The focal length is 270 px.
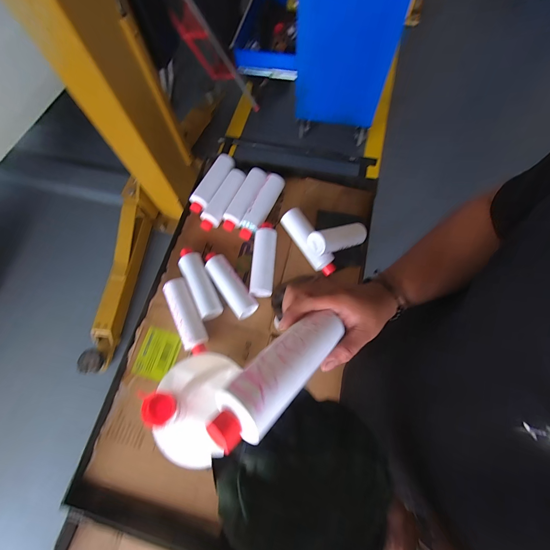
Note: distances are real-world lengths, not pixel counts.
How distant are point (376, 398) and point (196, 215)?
573 millimetres

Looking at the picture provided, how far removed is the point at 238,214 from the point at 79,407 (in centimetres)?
166.5

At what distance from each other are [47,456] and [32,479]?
10.3 centimetres

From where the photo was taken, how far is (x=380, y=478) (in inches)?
10.04

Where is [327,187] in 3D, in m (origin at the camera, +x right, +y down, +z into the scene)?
(0.138, -0.228, 0.714)

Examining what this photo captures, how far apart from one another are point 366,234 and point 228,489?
530 millimetres

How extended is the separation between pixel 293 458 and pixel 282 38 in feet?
6.525

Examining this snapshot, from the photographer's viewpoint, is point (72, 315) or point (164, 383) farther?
point (72, 315)

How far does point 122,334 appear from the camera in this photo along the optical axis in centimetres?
146.0

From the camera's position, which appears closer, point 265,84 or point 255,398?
point 255,398

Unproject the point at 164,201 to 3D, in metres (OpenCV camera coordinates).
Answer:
(-0.612, -0.407, 1.509)

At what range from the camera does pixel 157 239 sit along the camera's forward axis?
168.1 centimetres

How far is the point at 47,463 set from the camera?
4.780 ft

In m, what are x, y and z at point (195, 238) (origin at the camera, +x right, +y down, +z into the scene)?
(-0.202, -0.091, 0.688)

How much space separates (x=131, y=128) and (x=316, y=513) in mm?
1350

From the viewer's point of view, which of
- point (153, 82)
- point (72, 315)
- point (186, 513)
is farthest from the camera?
point (72, 315)

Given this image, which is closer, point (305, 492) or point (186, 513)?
point (305, 492)

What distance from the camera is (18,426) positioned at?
4.869ft

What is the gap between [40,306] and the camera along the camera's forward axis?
173.3 cm

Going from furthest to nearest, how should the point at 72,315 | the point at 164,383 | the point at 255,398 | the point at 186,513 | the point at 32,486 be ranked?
the point at 72,315 → the point at 32,486 → the point at 186,513 → the point at 164,383 → the point at 255,398

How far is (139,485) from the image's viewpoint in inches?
19.78

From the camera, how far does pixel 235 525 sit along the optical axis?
240mm

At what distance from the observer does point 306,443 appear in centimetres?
27.7
